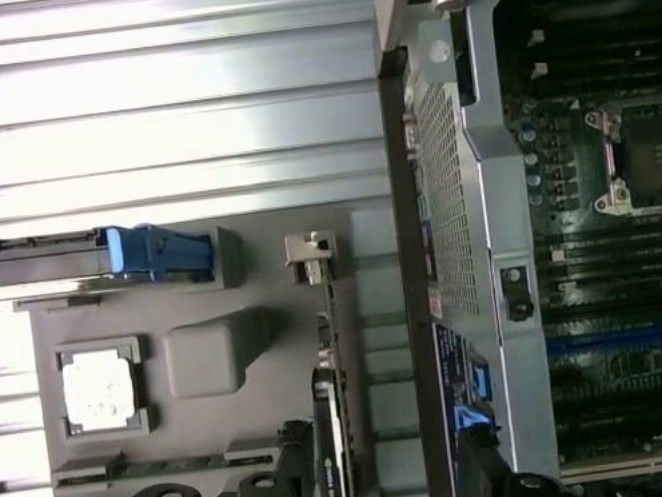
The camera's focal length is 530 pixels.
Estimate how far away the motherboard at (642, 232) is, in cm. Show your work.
True size ≈ 29.6 cm
Edges: (642, 16), (642, 474)
Size in the image = 474 − 16 = 458 px
Distance = focal length × true size ÷ size in the image = 530 × 29.6 ÷ 458 = 34.3 cm
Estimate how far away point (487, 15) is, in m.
0.204
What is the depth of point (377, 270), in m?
0.360
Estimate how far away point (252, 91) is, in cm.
35.6
